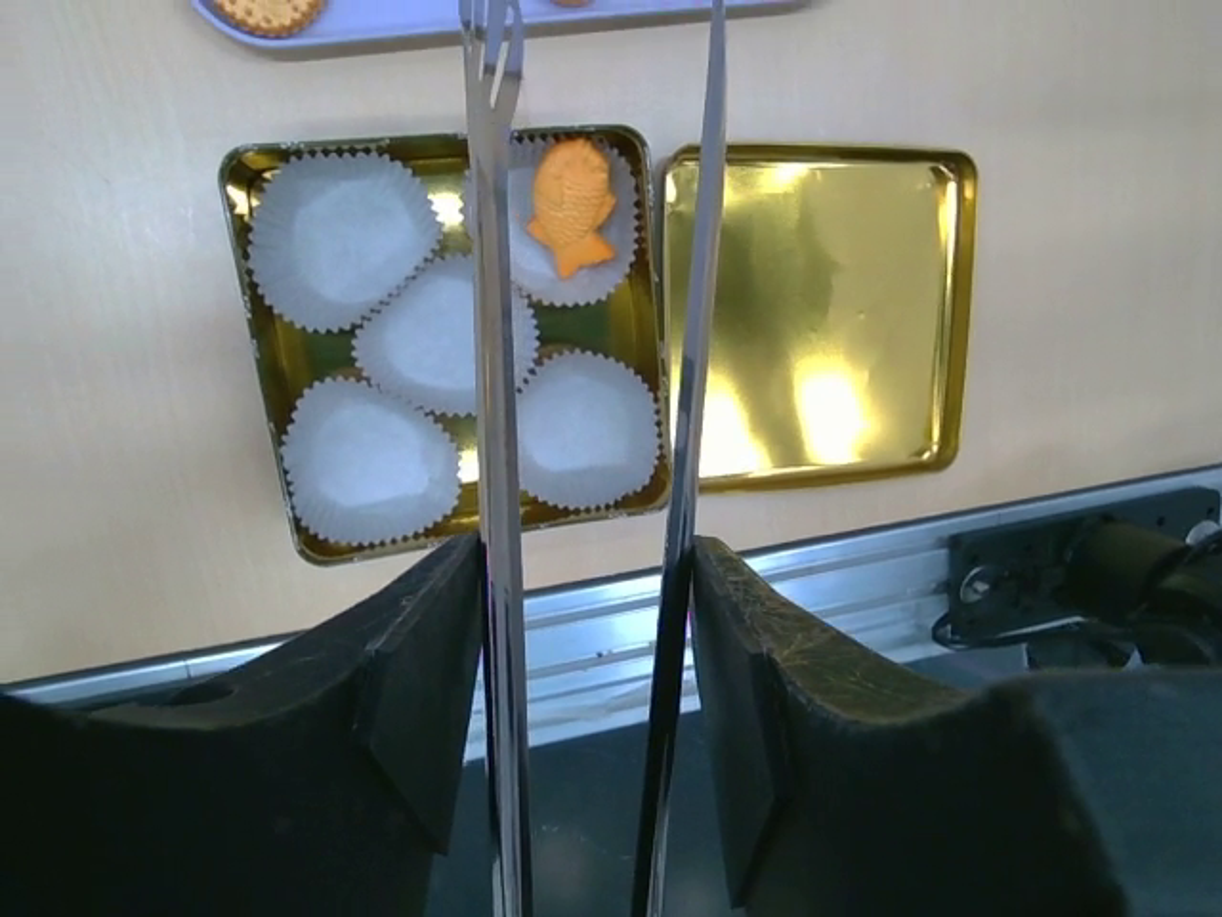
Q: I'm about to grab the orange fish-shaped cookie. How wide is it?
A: Just about 3.5cm.
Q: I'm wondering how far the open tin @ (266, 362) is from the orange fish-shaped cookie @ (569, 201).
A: My estimate is 14.6cm.
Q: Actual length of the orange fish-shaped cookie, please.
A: Around 5.7cm, longest side.
